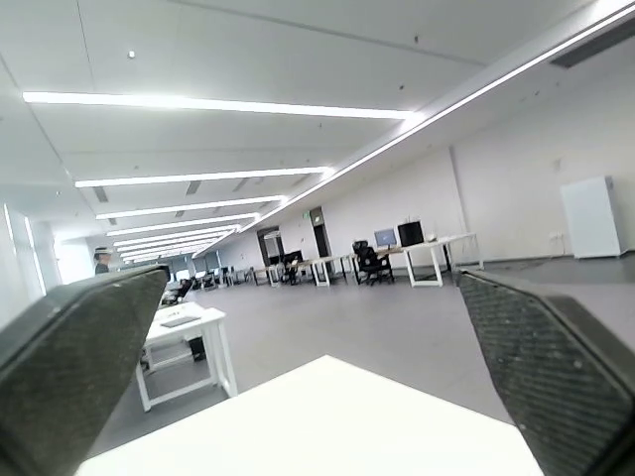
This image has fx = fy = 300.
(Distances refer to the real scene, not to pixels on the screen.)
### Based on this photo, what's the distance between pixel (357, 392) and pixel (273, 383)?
approx 25.2cm

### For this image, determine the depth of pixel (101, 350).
Looks like 6.4cm.

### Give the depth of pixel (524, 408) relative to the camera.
Maybe 6.6cm.

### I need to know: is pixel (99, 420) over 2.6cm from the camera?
Yes.

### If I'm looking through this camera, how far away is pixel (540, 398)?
Somewhere near 6.1cm.

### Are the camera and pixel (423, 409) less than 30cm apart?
No.

